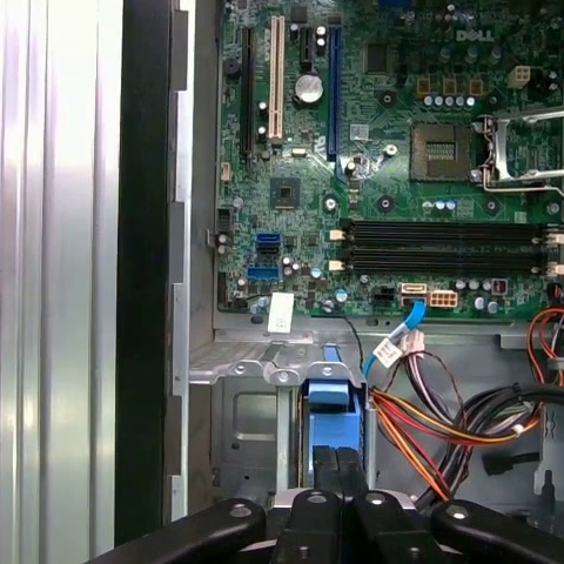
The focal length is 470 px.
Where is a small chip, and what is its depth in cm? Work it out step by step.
Position in the image: (377, 52)
Endpoints: (376, 44), (376, 73)
Apparent size = 73 - 44 = 29 px
True size ~ 2.1 cm
Depth = focal length * true size / apparent size = 470 * 2.1 / 29 = 34.0 cm
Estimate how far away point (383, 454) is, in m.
0.344
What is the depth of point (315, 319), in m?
0.335
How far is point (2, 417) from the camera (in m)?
0.358
